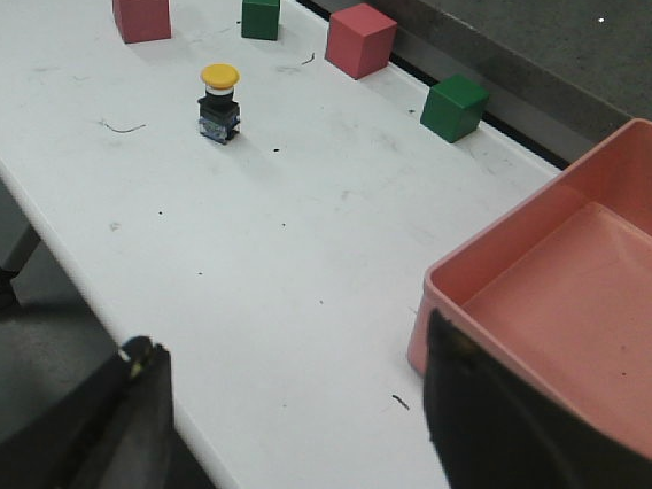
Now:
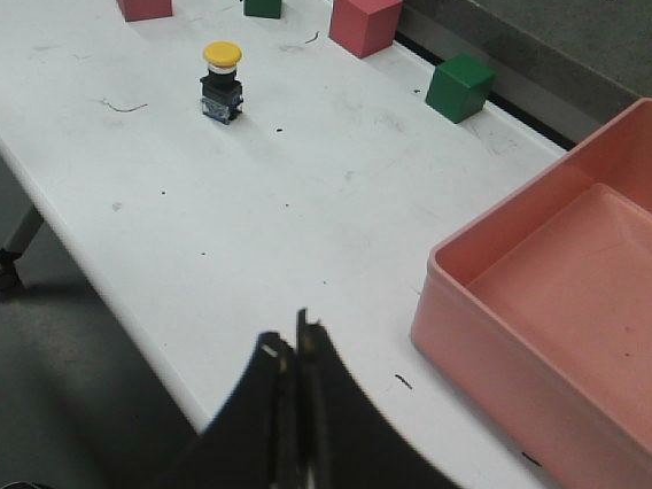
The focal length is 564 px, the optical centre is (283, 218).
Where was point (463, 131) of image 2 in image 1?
[457, 151]
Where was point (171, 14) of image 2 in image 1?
[169, 36]
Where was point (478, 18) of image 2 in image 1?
[471, 41]
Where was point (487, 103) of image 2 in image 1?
[481, 123]
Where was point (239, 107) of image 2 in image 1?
[236, 127]
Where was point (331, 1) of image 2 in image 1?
[327, 23]
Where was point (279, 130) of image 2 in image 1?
[276, 150]
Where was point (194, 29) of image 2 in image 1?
[192, 50]
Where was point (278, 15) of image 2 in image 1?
[275, 37]
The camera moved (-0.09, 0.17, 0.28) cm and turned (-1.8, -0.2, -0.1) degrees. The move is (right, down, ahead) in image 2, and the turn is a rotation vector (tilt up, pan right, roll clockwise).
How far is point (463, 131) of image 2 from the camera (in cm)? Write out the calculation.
Same point in image 1: (457, 151)
Lens distortion: small
Without the rotation = (457, 151) rotated by (1.8, 0.2, 0.1) degrees = (460, 133)
Disparity in x = 460 - 463 = -3 px, too small to triangulate
Depth ~ 62.3 cm
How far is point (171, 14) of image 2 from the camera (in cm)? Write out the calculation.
Same point in image 1: (169, 36)
Lens distortion: small
Without the rotation = (169, 36) rotated by (1.8, 0.2, 0.1) degrees = (170, 16)
Disparity in y = 16 - 14 = 2 px, too small to triangulate
Depth ~ 72.5 cm
